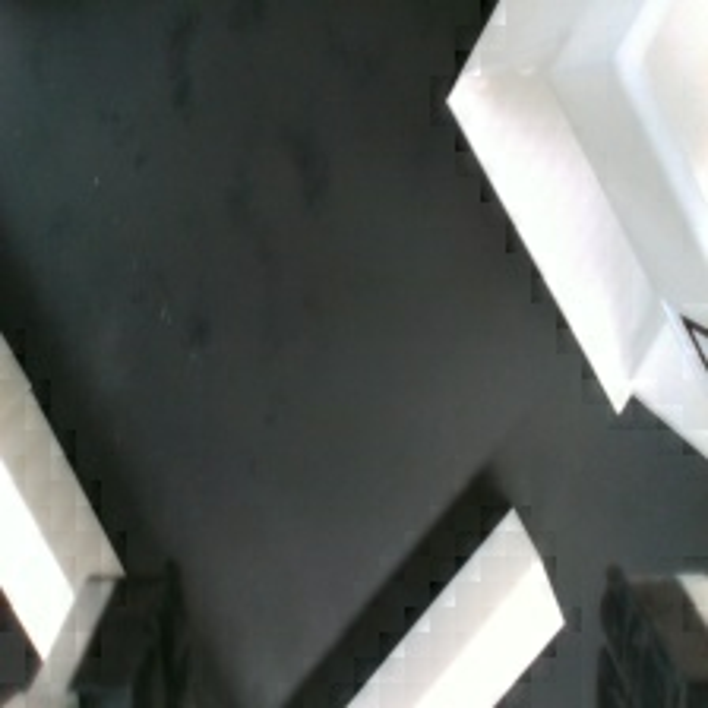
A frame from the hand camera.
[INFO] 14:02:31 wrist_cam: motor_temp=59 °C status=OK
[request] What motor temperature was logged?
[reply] 59 °C
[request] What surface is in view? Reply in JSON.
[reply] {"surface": "dark grey, smooth-looking, with faint smudges and specks"}
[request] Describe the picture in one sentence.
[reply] A blurry close-up shows white box-like objects around the edges of a dark surface, with dark gripper fingers at the bottom corners.
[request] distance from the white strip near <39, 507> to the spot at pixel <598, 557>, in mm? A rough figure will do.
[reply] about 246 mm
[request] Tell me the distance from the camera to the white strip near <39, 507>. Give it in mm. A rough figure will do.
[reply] about 192 mm
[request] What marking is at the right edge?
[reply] A black angular outline, partly cut off
